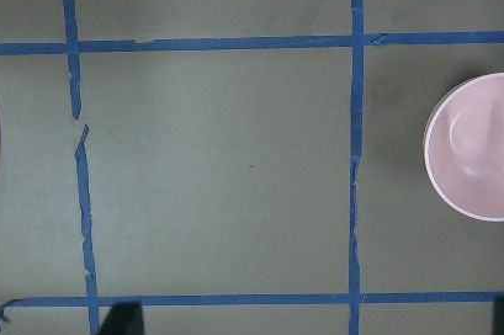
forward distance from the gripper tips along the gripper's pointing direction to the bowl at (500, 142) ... 34.1 centimeters
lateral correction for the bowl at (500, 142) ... right
